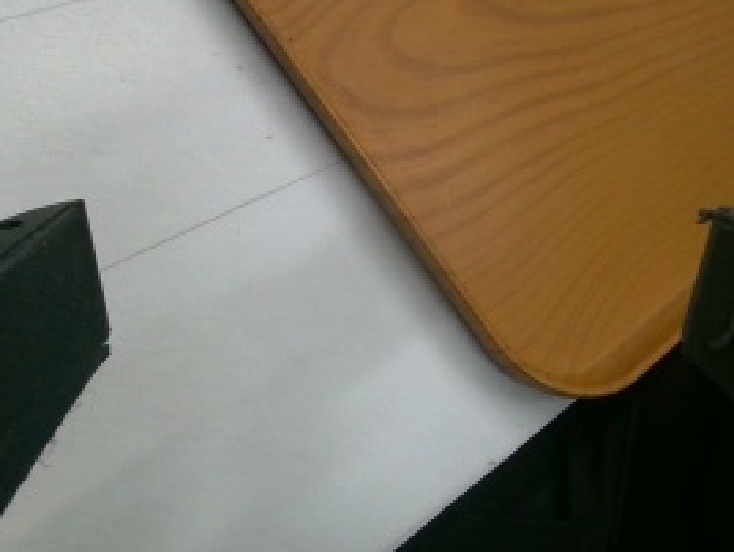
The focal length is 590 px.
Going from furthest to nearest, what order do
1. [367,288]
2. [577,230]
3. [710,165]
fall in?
[710,165], [577,230], [367,288]

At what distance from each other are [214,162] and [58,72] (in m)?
0.056

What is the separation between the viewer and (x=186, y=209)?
6.95 inches

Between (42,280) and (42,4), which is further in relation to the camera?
(42,4)

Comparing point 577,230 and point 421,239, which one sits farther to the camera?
point 577,230

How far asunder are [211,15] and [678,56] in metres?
0.203

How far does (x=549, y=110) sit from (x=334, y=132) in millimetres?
90

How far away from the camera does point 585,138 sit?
9.10 inches

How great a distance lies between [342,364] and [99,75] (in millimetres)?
120

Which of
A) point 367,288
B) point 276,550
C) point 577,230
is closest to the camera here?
point 276,550

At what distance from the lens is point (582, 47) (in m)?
0.250

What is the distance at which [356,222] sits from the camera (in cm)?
19.2

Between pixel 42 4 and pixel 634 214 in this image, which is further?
pixel 634 214

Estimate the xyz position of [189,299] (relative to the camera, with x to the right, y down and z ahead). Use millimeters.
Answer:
(-50, 7, 166)

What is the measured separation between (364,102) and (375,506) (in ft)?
0.433

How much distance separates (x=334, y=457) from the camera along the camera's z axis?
160 millimetres

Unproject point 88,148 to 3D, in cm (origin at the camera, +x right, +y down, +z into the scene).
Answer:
(-8.3, -3.8, 17.5)

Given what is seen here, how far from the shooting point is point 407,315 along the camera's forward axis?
0.184 m

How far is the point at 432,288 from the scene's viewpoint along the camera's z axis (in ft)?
0.625

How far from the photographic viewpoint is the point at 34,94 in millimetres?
177

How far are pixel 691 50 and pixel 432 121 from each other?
14.5 centimetres

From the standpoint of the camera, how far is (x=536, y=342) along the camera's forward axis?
7.44 inches

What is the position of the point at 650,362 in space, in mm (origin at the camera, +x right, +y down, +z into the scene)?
(90, 27, 190)
